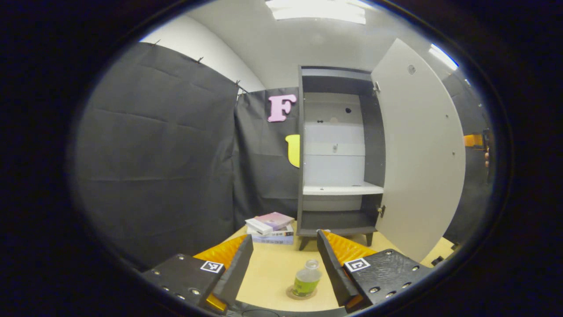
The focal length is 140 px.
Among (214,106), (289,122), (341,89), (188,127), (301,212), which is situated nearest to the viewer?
(301,212)

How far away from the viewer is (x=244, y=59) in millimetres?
1969

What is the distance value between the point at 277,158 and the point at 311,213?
23.95 inches

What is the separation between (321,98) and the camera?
802 millimetres

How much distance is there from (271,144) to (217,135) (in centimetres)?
48.6

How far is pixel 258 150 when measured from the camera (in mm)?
1207

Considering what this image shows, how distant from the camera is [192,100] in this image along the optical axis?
0.810 meters

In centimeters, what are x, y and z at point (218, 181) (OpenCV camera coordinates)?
(-51.2, 20.1, 105.1)

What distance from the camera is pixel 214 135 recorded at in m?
1.057

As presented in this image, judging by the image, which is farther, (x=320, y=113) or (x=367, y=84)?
(x=320, y=113)

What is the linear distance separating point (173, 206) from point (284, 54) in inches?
114.26

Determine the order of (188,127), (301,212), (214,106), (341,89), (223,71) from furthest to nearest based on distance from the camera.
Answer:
(223,71)
(214,106)
(188,127)
(341,89)
(301,212)

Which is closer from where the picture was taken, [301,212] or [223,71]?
[301,212]

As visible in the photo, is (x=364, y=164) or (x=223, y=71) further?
(x=223, y=71)

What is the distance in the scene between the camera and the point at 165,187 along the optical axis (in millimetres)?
601

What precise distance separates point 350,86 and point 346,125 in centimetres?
27.8

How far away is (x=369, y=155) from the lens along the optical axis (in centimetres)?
67.1

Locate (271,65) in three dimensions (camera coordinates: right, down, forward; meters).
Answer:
(-0.194, -2.200, 2.238)

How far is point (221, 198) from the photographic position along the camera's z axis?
1042 mm

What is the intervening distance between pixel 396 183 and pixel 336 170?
417 mm

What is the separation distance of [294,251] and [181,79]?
1.427 metres

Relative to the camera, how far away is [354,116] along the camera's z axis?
0.760m

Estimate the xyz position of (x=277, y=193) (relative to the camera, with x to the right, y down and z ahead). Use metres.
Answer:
(-0.030, 0.312, 1.111)
